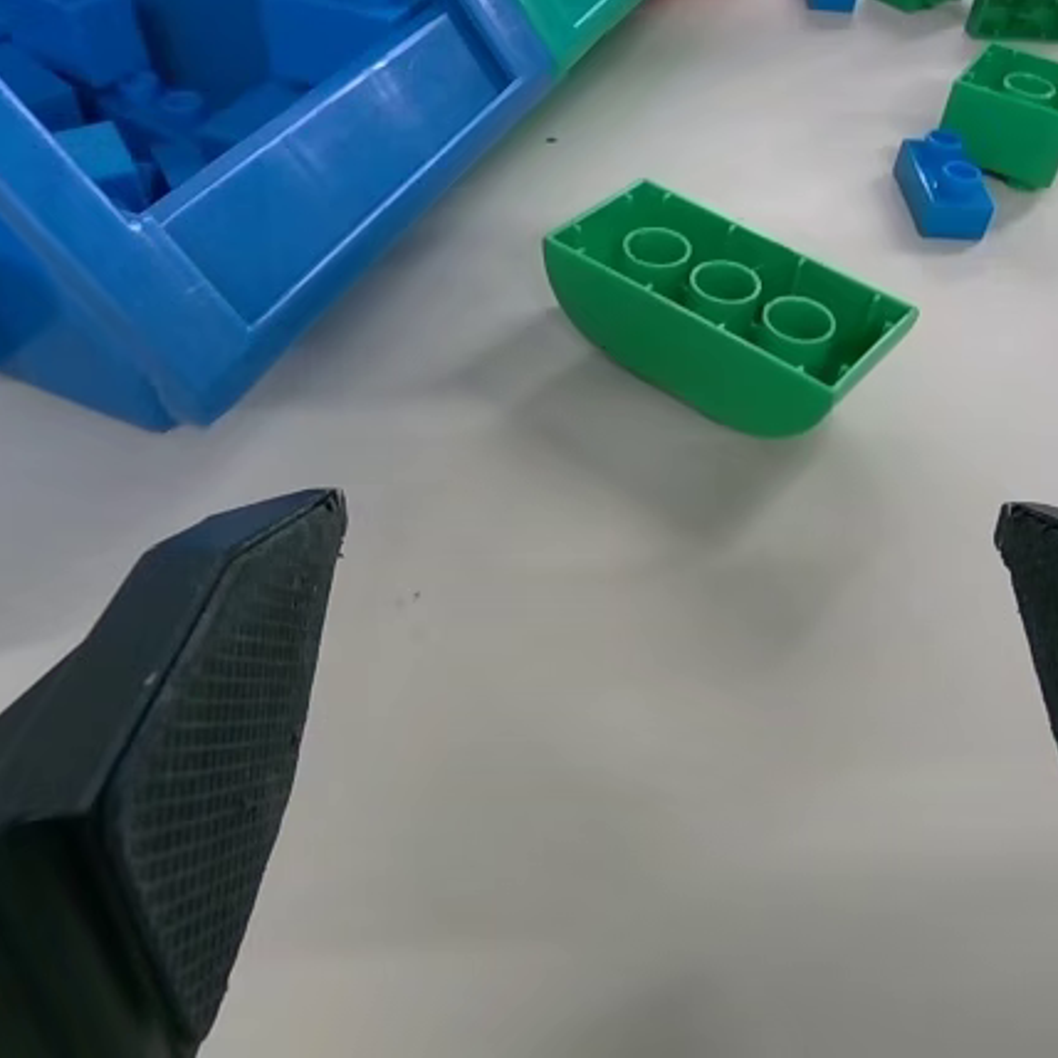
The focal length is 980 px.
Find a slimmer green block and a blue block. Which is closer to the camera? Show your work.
Slimmer green block: pixel (718, 315), depth ≈ 17.8 cm
Blue block: pixel (943, 191), depth ≈ 23.5 cm
Comparison: 17.8 < 23.5
Closer to the camera: slimmer green block
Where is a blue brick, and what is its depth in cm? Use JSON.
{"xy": [322, 18], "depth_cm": 20.1}
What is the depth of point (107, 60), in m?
0.221
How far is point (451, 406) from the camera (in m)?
0.188
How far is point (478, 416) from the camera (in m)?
0.186
